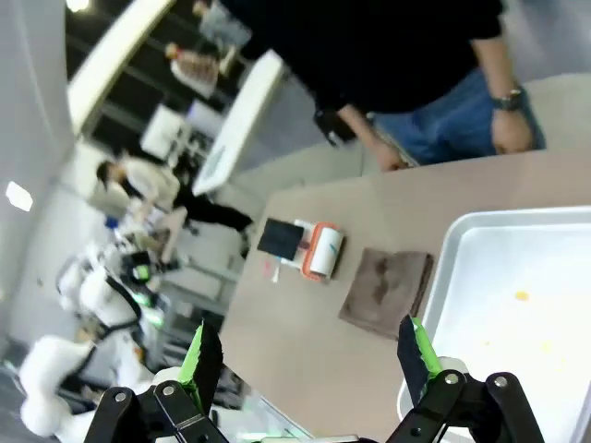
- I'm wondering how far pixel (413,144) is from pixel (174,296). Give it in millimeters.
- 2030 mm
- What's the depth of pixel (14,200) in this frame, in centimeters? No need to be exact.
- 303 cm
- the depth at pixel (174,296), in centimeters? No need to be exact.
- 229 cm
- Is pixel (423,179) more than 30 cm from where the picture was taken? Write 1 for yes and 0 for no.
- 1
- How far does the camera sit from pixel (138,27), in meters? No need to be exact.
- 4.94 m
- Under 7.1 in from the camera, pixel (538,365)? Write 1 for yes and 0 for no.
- 0
